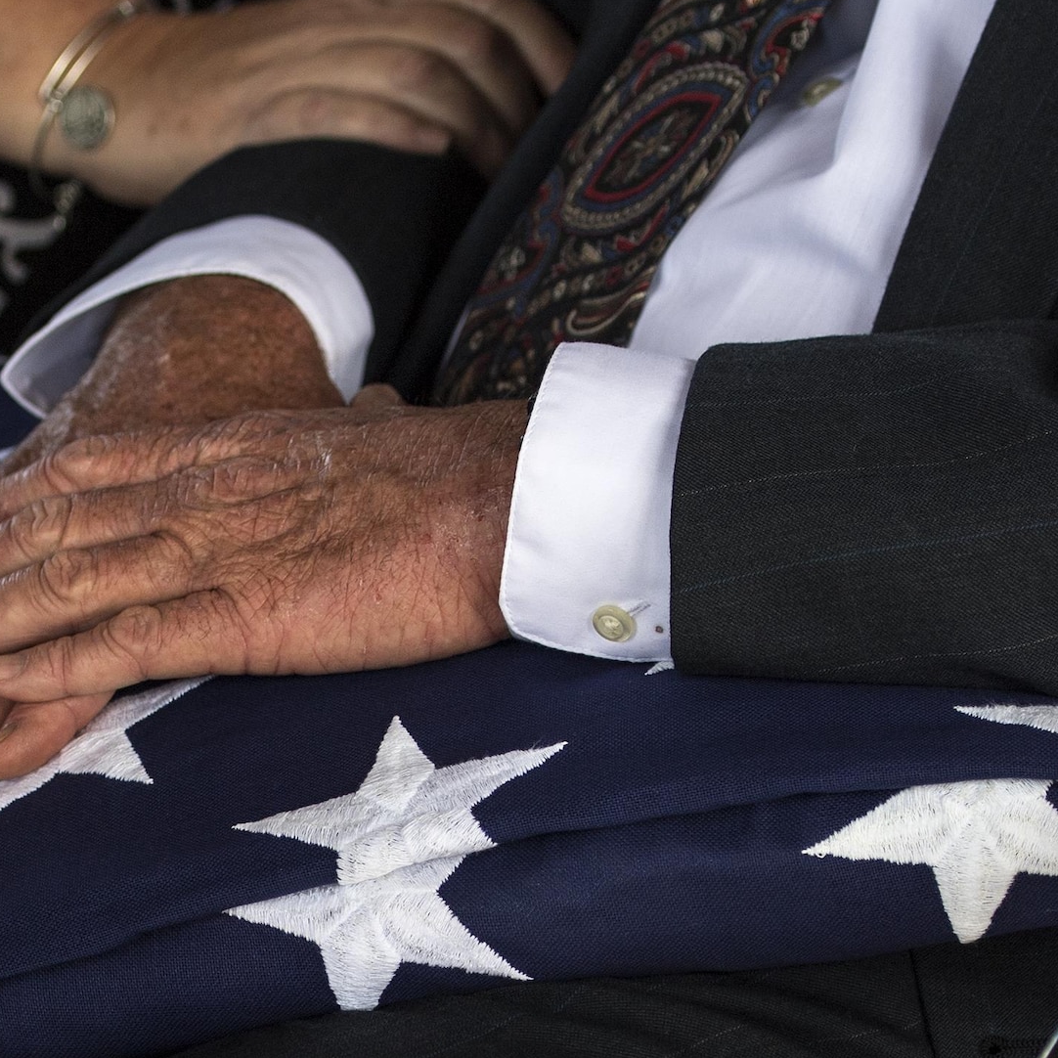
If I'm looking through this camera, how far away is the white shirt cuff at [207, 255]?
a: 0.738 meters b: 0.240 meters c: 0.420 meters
a: 0.738 meters
